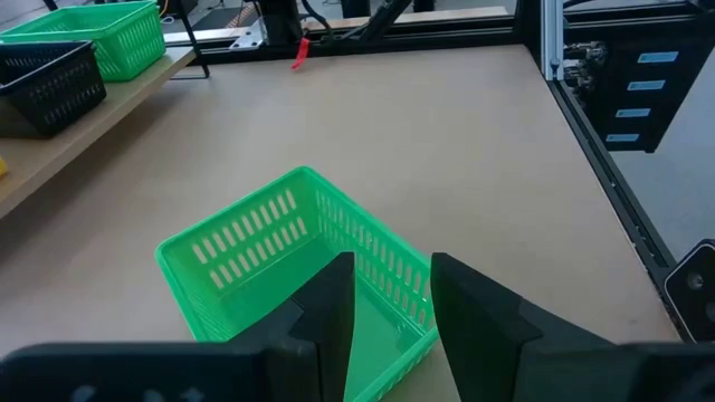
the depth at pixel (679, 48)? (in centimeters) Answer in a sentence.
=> Pixel (679, 48) appears at a camera distance of 48.7 cm.
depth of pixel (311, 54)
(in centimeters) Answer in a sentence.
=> The estimated depth of pixel (311, 54) from the camera is 58.2 cm.
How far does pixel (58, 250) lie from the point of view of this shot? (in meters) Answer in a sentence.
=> The z-distance from the camera to pixel (58, 250) is 0.313 m.
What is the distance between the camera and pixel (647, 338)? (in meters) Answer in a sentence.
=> Measured from the camera, pixel (647, 338) is 0.225 m away.
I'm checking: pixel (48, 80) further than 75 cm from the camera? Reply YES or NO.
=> NO.
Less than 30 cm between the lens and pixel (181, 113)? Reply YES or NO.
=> NO.
